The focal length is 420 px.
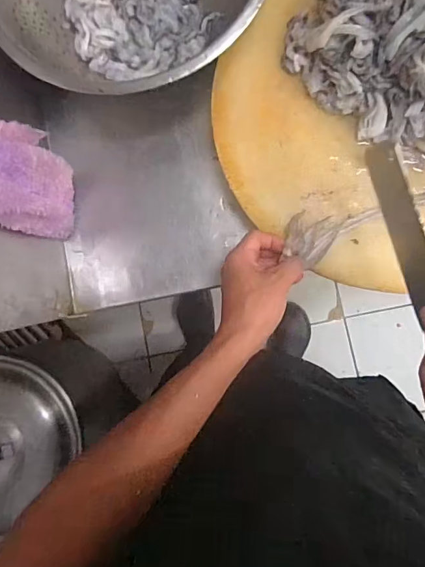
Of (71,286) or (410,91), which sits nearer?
(410,91)

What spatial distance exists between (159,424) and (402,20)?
0.439 m

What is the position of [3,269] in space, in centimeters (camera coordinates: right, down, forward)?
(-21.0, -1.6, 43.0)

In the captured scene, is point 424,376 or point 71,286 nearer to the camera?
point 424,376

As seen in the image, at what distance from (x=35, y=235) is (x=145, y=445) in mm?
263

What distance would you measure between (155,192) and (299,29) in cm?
26.5

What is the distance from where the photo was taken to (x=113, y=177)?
1.832 ft

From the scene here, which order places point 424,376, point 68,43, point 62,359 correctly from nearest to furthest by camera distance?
point 424,376 < point 68,43 < point 62,359

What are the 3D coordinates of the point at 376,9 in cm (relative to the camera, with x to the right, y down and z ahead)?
(17.0, -28.4, 40.3)

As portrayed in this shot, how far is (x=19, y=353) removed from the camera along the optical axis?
124.4 centimetres

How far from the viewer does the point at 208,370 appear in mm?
381

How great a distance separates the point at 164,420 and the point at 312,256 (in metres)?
0.233

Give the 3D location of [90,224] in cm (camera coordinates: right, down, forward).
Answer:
(-16.2, -8.0, 55.9)

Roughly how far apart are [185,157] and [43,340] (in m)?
0.933

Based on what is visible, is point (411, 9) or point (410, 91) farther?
point (410, 91)

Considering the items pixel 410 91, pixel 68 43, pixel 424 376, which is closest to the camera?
pixel 424 376

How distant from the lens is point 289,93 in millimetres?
473

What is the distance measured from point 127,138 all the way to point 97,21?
0.489 feet

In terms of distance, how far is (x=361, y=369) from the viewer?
4.102 feet

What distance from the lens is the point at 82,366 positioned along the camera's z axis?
1.304 m

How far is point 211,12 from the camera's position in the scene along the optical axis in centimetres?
51.5

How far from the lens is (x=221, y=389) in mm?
392

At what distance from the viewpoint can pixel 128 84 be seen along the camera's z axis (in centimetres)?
41.5
